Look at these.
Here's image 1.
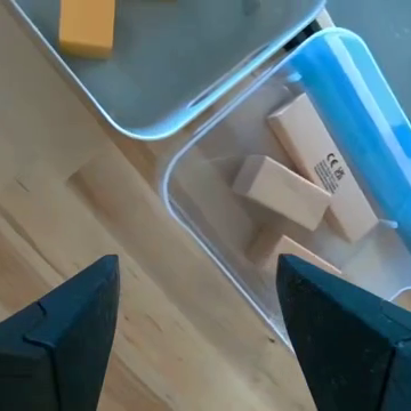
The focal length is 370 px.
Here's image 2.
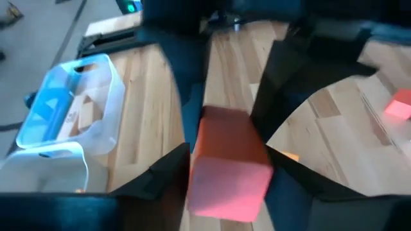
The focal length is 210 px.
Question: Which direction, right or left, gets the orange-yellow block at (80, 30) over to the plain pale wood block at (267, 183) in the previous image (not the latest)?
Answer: right

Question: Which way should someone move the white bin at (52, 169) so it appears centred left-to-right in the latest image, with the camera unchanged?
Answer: right

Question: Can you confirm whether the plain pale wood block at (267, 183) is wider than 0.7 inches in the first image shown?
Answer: yes

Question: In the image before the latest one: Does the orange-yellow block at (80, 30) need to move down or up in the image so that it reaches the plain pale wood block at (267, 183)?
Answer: down

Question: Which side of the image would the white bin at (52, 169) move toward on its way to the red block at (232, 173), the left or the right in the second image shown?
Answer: right

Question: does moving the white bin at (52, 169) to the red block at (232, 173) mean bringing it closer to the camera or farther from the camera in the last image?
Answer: closer

